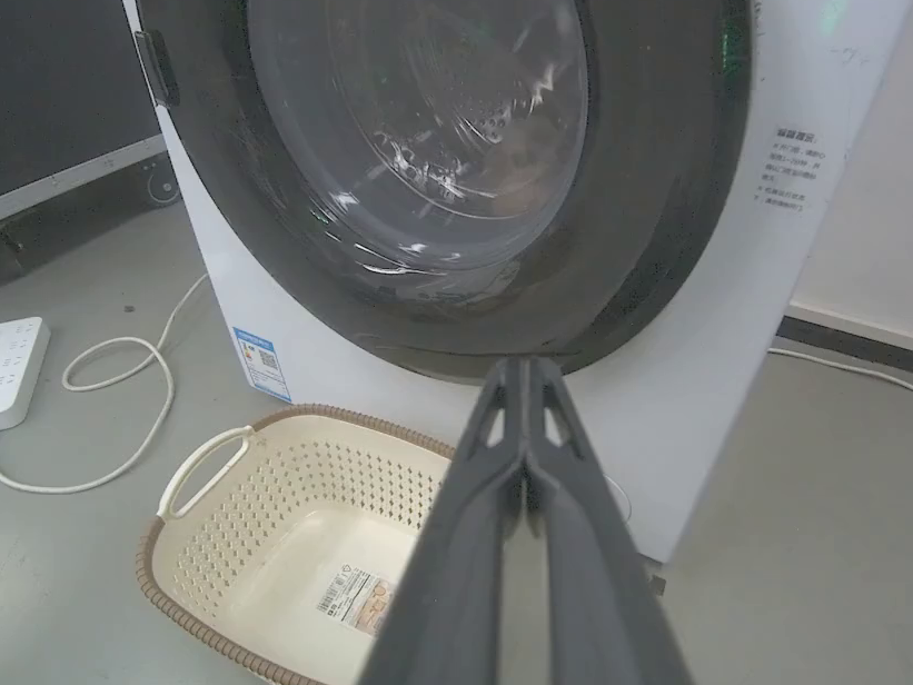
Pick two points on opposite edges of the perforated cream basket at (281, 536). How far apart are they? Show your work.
True size ≈ 25.2 cm
Opposite edges: (230, 658), (335, 408)
Apparent size = √((335 − 230)² + (658 − 408)²) = 271 px
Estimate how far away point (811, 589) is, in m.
0.608
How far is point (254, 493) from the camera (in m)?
0.583
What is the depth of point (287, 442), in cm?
59.6
